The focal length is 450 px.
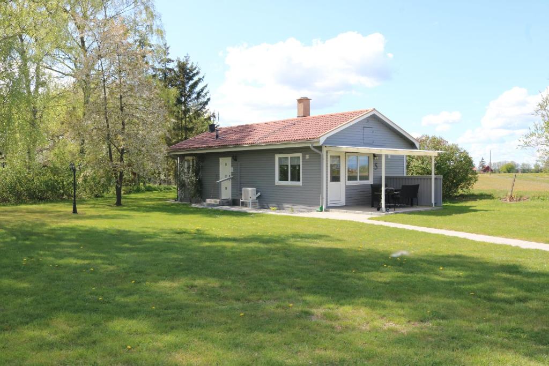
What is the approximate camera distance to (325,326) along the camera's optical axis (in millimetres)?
4480

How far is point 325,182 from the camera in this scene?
1689cm

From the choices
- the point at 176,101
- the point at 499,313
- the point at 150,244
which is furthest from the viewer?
the point at 176,101

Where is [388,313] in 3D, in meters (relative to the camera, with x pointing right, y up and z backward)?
(1.24, -1.43, -4.86)

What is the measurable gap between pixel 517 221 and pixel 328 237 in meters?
6.43

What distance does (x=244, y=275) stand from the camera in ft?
21.6

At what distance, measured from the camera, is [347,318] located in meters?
4.73

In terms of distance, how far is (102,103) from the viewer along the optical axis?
19.5 m

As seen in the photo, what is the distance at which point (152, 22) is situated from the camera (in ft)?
86.4

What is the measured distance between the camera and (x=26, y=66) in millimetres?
12867

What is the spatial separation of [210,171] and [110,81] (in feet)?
20.3

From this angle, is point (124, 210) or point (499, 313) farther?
point (124, 210)

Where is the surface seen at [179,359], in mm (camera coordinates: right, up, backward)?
(-790, -1472, -3719)

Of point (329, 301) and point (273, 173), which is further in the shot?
point (273, 173)

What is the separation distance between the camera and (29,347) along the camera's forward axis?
3973 mm

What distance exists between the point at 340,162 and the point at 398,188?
122 inches

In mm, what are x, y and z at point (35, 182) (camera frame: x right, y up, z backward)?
(-12485, 28, -23297)

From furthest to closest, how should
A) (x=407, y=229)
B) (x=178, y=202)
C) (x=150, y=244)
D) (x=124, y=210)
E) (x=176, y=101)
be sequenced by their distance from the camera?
(x=176, y=101) > (x=178, y=202) > (x=124, y=210) > (x=407, y=229) > (x=150, y=244)

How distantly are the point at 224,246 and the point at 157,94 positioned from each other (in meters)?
13.5

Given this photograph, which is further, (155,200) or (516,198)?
(155,200)

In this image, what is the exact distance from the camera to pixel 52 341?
13.5 ft

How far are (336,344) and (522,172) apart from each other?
198ft

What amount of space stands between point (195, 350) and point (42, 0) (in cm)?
2175
